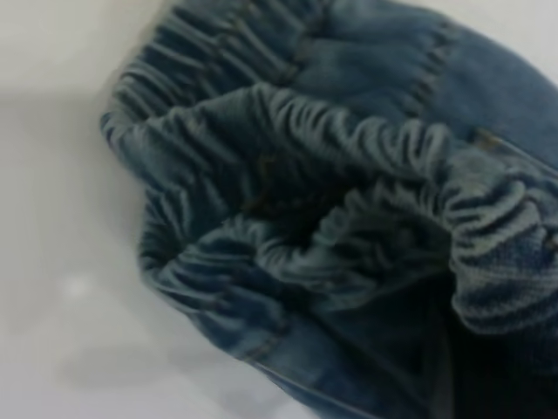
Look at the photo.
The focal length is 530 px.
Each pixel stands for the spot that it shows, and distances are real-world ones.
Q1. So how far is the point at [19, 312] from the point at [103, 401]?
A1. That's roughly 0.031 m.

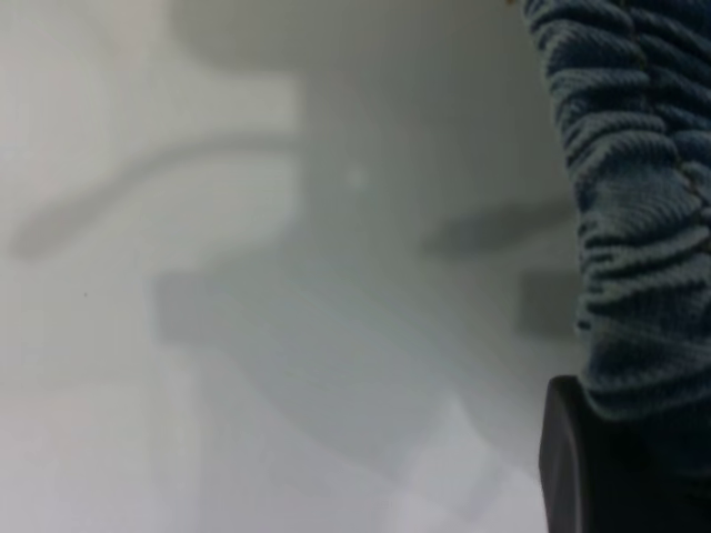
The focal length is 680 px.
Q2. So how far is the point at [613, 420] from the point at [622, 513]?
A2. That's roughly 0.025 m.

